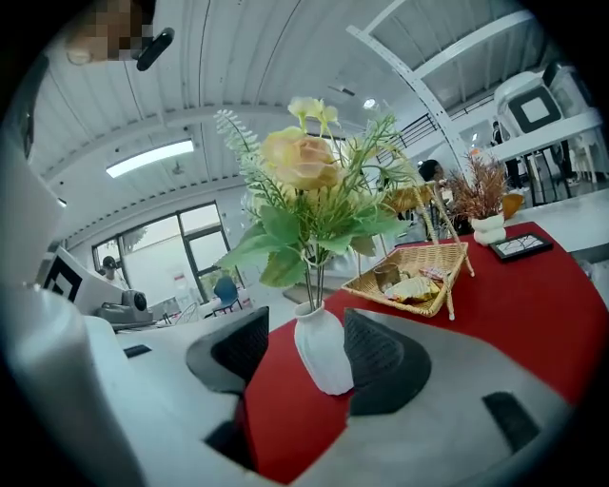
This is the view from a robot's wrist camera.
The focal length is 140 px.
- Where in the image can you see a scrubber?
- I don't see the scrubber anywhere in the frame.
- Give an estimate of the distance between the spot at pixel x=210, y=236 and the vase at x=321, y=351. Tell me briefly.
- I'd say 344 cm.
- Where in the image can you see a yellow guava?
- The camera can't see the yellow guava from here.
